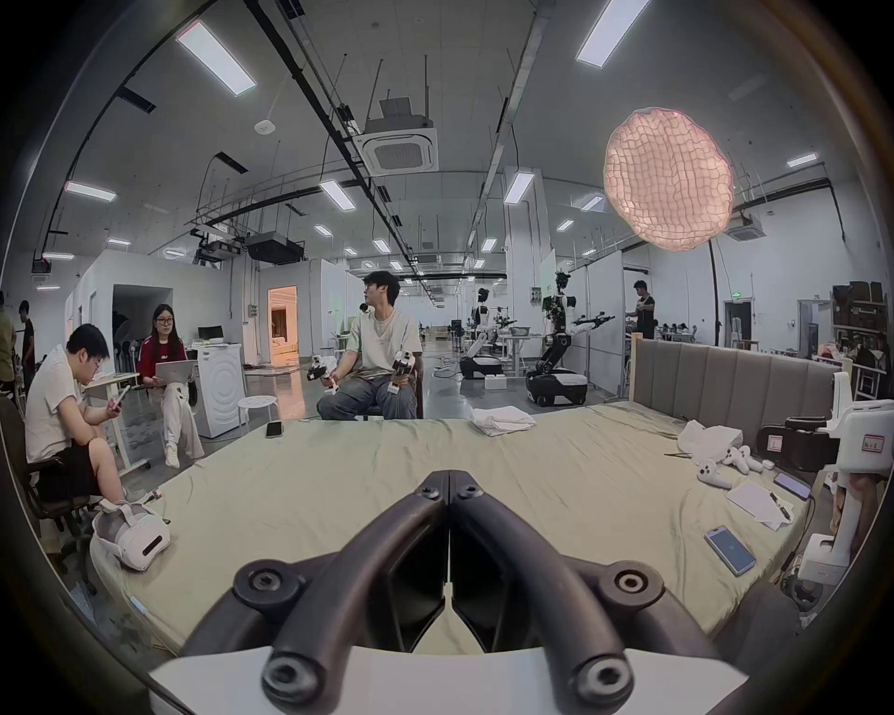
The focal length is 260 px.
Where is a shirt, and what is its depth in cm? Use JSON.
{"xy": [374, 339], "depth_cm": 152.4}
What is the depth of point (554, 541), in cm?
42.9
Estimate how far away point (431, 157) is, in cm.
292.8
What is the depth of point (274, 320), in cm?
642.5
